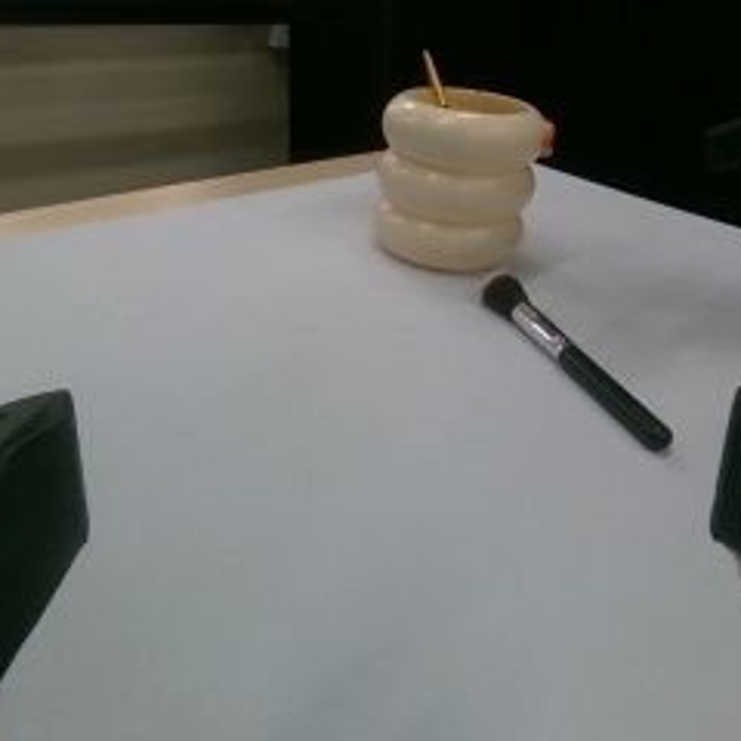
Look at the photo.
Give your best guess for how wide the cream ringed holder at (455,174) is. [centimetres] About 9.3 centimetres
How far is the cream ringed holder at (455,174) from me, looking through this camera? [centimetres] About 40.0 centimetres
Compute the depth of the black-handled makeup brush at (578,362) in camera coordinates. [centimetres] About 33.3 centimetres
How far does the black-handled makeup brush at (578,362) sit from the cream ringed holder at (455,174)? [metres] About 0.140 metres
